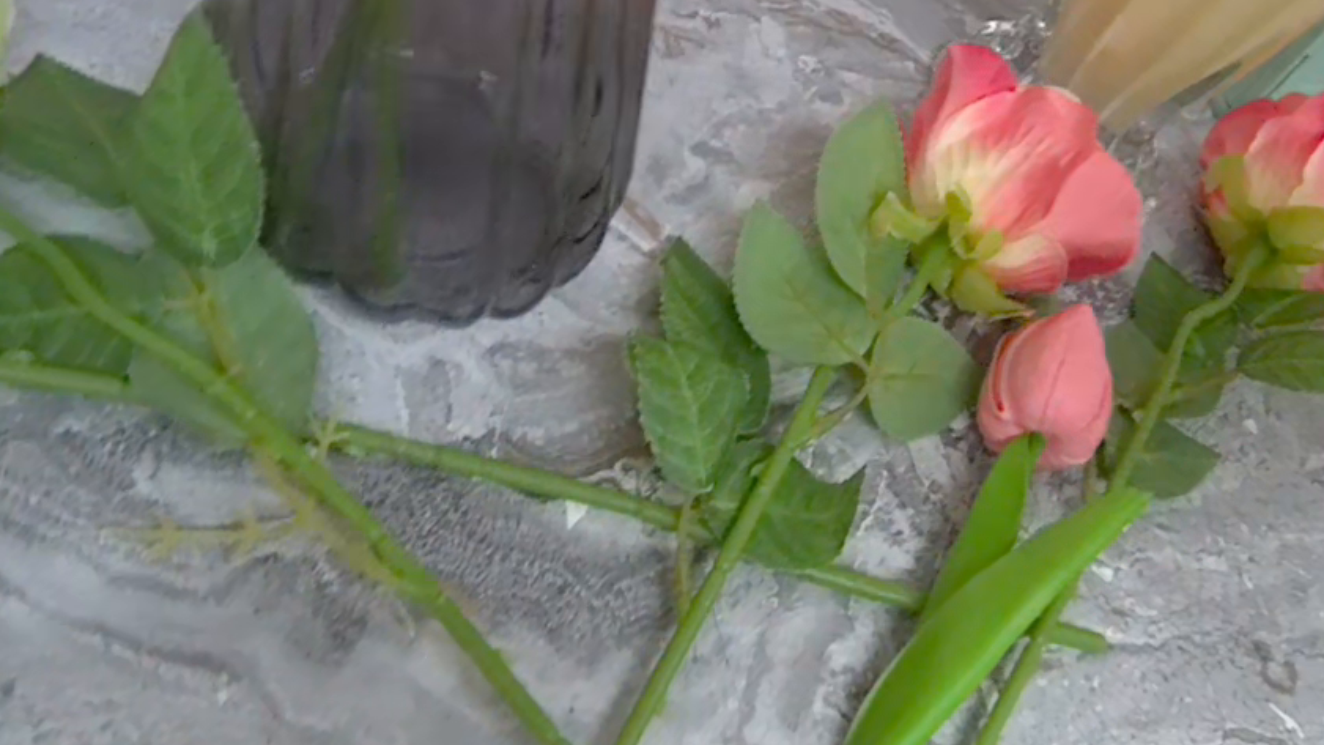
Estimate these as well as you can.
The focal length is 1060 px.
With the gripper camera fixed, should the pink bud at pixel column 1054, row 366 be shifted right or left to centre it horizontally?
(A) right (B) left
B
Do you think the pink bud is narrow enough for the gripper fingers if they open to 6 centimeters?
(A) No (B) Yes
B
